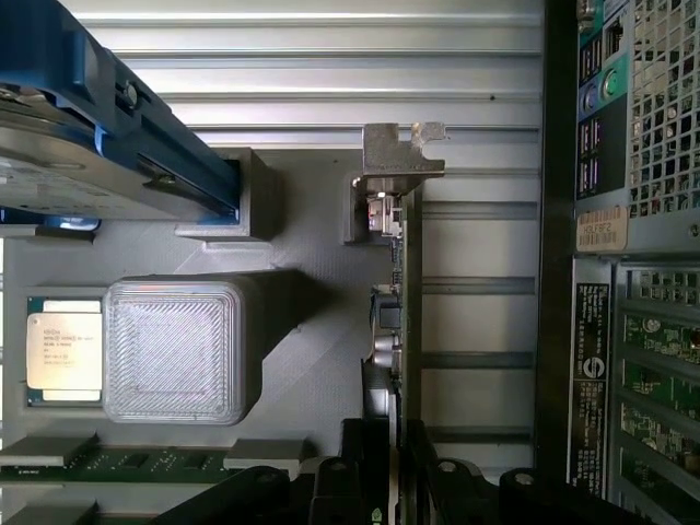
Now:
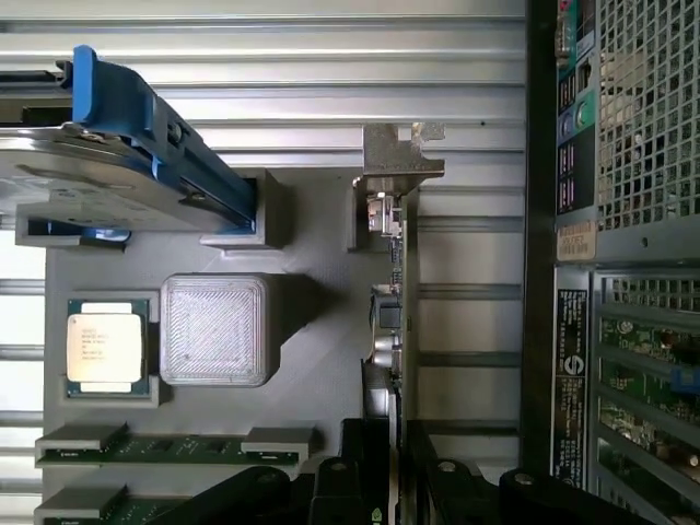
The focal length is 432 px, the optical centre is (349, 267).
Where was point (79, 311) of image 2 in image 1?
[40, 309]
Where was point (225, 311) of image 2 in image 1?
[187, 328]
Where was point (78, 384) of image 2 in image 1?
[40, 392]
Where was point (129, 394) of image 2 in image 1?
[98, 403]
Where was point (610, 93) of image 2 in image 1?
[648, 57]
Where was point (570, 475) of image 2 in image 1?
[588, 488]
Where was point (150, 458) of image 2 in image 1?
[122, 476]
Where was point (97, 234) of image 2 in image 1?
[63, 223]
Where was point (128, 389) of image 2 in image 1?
[96, 398]
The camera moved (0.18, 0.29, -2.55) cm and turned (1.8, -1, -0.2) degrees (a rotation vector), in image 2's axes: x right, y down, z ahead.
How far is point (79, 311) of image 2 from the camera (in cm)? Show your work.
Same point in image 1: (40, 309)
Lens distortion: small
Without the rotation = (40, 309) rotated by (-1.8, 1, 0.2) degrees = (50, 321)
Parallax in x = 50 - 79 = -29 px
Pixels from centre = 50 - 349 = -299 px
Depth = (focal length * move right - pixels from centre * move ahead) / parallax = (432 * 0.18 - (-299) * (-2.55)) / (-29) = (77.76 - 762.45) / (-29) = -684.69 / (-29) = 23.6 cm
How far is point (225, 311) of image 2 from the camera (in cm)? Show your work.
Same point in image 1: (187, 328)
Lens distortion: small
Without the rotation = (187, 328) rotated by (-1.8, 1, 0.2) degrees = (195, 341)
Parallax in x = 195 - 225 = -30 px
Pixels from centre = 195 - 349 = -154 px
Depth = (focal length * move right - pixels from centre * move ahead) / parallax = (432 * 0.18 - (-154) * (-2.55)) / (-30) = (77.76 - 392.7) / (-30) = -314.94 / (-30) = 10.5 cm
